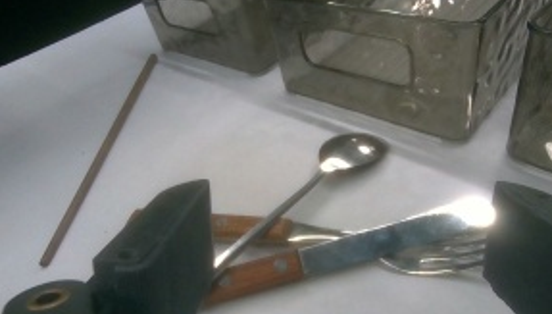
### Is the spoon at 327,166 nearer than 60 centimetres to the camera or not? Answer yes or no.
yes

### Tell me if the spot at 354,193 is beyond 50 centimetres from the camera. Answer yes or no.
no

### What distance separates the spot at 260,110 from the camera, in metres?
0.323 metres from the camera.

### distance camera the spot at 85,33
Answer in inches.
I'd say 20.8 inches.

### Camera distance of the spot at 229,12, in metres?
Somewhere near 0.335 metres.

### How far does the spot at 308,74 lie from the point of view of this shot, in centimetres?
Its depth is about 30.1 centimetres.

